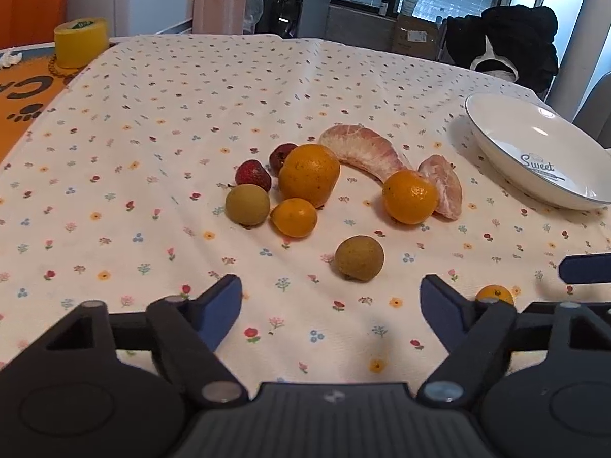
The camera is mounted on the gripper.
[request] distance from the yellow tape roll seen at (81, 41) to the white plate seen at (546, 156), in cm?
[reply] 59.3 cm.
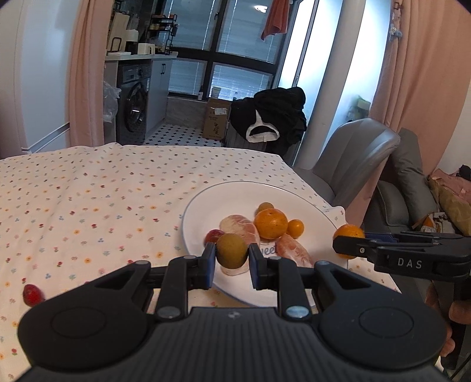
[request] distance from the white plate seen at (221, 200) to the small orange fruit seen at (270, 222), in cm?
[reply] 7.4 cm.
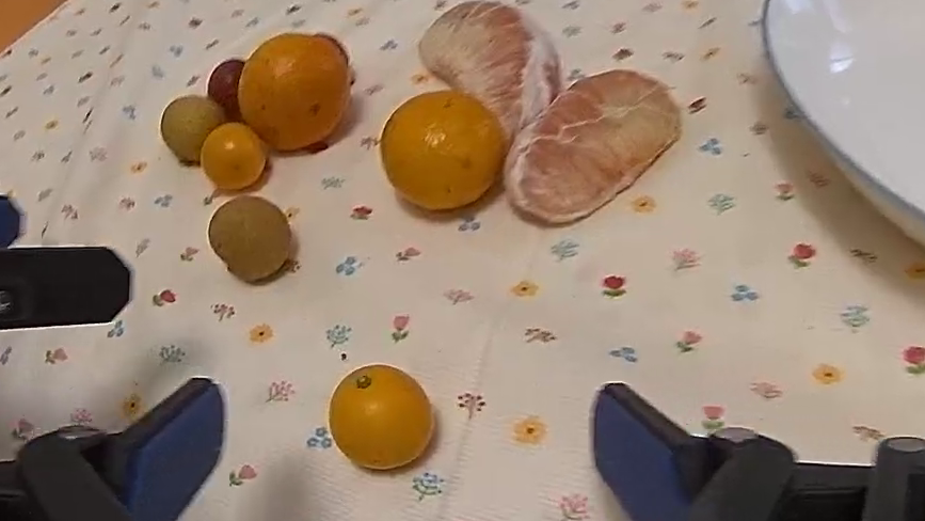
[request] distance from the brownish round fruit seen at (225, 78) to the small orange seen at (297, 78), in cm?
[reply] 4.7 cm.
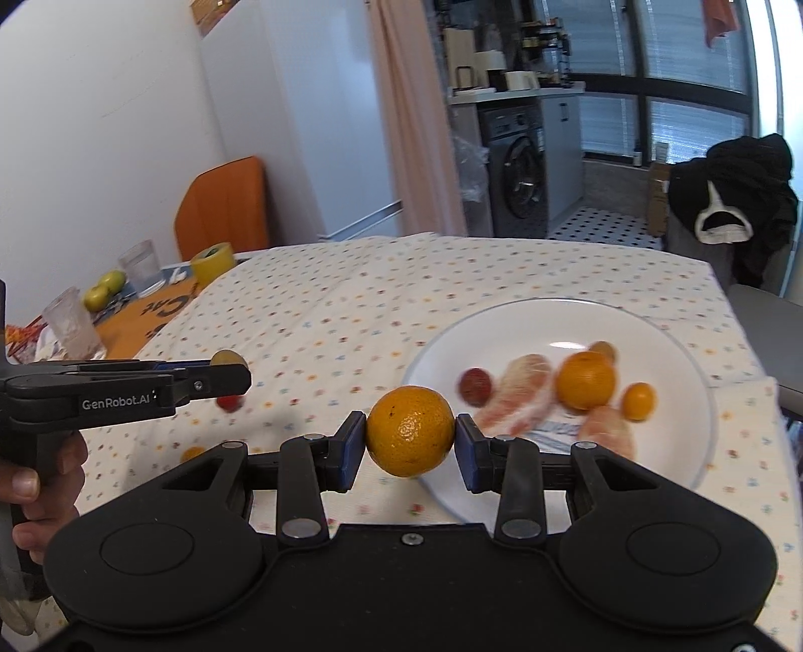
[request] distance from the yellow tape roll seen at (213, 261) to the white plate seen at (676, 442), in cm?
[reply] 64.4 cm.
